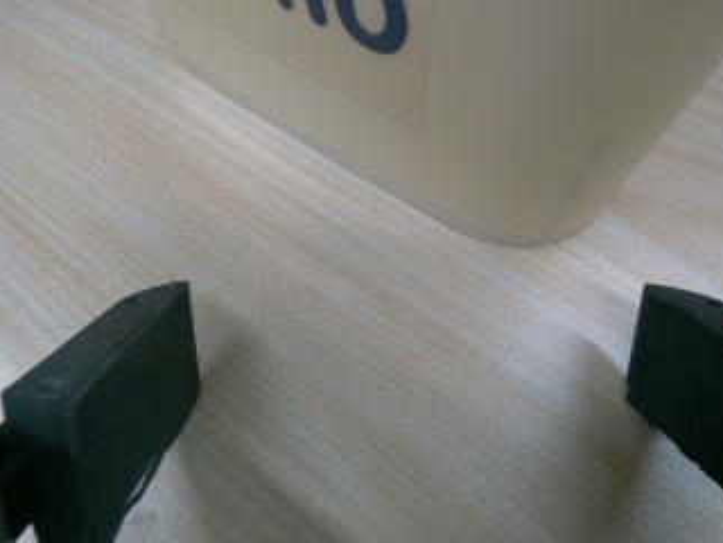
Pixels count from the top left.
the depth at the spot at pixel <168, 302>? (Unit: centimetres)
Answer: 7.5 cm
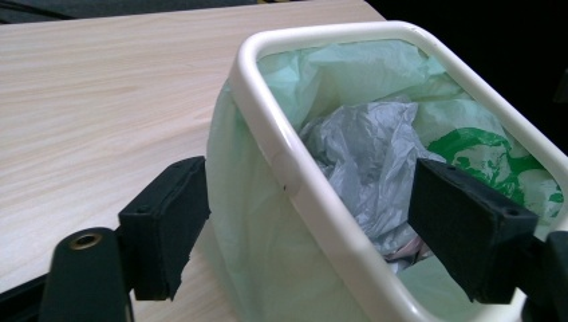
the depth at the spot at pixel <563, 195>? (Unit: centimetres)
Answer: 16.2 cm
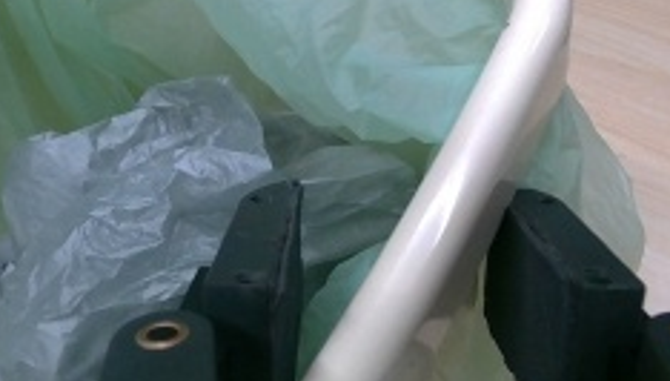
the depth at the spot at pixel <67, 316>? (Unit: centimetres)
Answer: 10.5 cm
